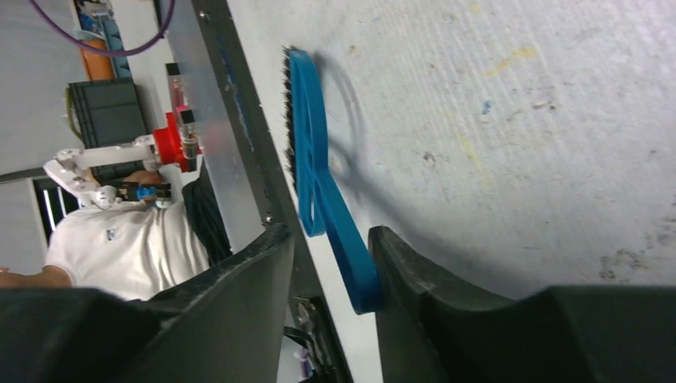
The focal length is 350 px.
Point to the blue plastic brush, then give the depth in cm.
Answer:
(306, 144), 18.5 cm

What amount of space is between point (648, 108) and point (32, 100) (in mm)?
2988

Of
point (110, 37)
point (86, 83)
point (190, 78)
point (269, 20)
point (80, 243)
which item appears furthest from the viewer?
point (110, 37)

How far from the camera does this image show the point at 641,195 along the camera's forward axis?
0.233ft

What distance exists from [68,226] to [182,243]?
0.304 meters

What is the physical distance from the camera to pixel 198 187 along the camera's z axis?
110.5 centimetres

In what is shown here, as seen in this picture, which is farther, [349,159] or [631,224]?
[349,159]

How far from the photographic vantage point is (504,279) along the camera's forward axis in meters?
0.110

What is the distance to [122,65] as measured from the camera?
2.239m

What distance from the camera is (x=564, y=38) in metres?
0.076

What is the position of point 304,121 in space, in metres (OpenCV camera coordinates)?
(-0.016, -0.036, 0.181)

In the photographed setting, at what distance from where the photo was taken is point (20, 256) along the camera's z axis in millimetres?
2057

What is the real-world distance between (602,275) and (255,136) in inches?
11.92

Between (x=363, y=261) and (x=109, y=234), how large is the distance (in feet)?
3.503

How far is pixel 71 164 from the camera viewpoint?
84.6 cm

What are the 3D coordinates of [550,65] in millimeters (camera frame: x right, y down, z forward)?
(50, -29, 80)

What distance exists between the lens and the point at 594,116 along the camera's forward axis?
0.075 metres
